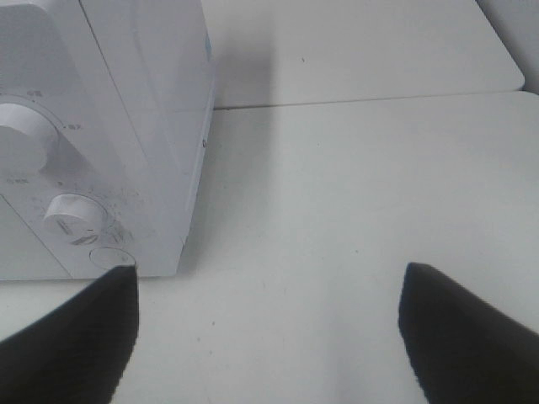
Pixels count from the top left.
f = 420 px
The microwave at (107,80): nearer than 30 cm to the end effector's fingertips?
Yes.
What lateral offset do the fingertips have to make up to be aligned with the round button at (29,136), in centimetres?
12.5 cm to the left, more or less.
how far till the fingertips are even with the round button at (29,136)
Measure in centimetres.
12.0 cm from the fingertips.
